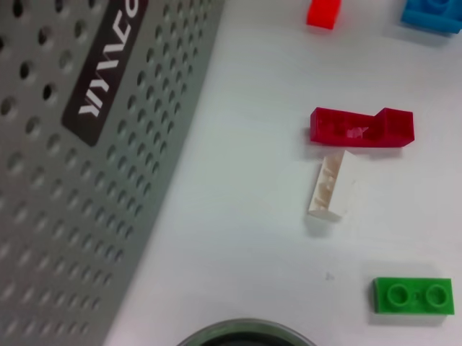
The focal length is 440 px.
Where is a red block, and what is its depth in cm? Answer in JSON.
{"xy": [334, 127], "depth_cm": 22.3}
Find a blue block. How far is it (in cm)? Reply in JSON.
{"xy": [440, 16], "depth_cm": 23.5}
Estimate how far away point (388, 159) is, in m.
0.223
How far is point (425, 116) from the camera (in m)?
0.228
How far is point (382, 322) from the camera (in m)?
0.199
